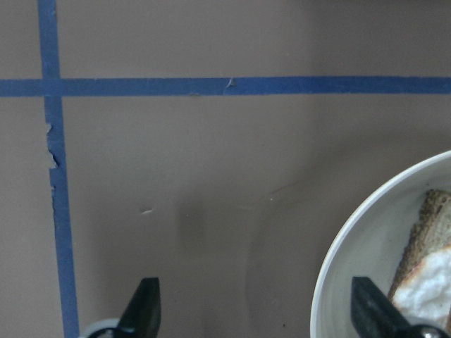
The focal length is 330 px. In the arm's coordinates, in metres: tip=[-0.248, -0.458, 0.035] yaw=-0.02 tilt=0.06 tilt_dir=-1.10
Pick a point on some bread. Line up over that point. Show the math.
Bread: at (420, 290)
Going straight down, the gripper lands at: (245, 251)
Offset right in the picture ≈ 0.095 m
Offset up in the picture ≈ -0.013 m
Picture right, in the arm's axes = (cos(yaw), sin(yaw)) = (cos(-0.02), sin(-0.02)) = (1.000, -0.020)
Picture up, in the arm's axes = (-sin(yaw), cos(yaw)) = (0.020, 1.000)
Move = offset right × picture right + offset up × picture up = 0.095 × (1.000, -0.020) + (-0.013) × (0.020, 1.000) = (0.095, -0.015) m
New position = tip + move = (-0.248, -0.458) + (0.095, -0.015) = (-0.153, -0.473) m
Distance to move = √(0.095² + (-0.015)²) = 0.096 m
Lined up to begin with (within 0.02 m)? 0.096 ≥ 0.02, so no
